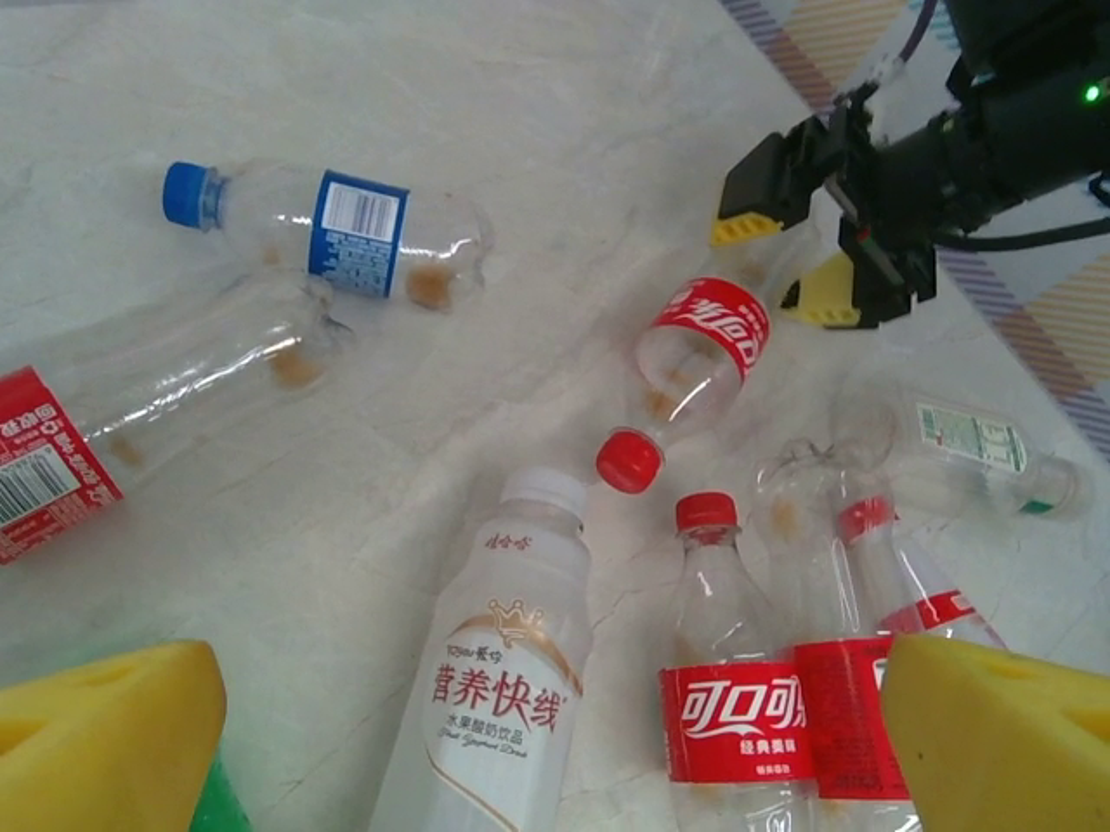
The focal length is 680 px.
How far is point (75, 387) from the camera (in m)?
0.253
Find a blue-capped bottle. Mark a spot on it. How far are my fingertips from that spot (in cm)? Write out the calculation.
Where the fingertips would meet: at (550, 675), depth ≈ 9.3 cm
Blue-capped bottle: at (330, 226), depth ≈ 32.3 cm
Forward = object depth − fingertip depth = 32.3 − 9.3 = 23.0 cm
Right of the fingertips ≈ -10.3 cm
Down from the fingertips ≈ -12.7 cm
Total distance = √(forward² + right² + down²) = √(23.0² + (-10.3)² + (-12.7)²) = 28.2 cm
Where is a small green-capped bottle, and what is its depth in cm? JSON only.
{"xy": [972, 442], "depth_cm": 38.8}
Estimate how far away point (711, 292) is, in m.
0.376
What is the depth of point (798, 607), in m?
0.373
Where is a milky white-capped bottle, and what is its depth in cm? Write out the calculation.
Location: (503, 676)
Edge pixels: (428, 639), (581, 685)
Span in the image = √((581 − 428)² + (685 − 639)²) = 160 px
Actual span ≈ 6.3 cm
Depth = focal length × actual span / span in the image = 680 × 6.3 / 160 = 26.8 cm
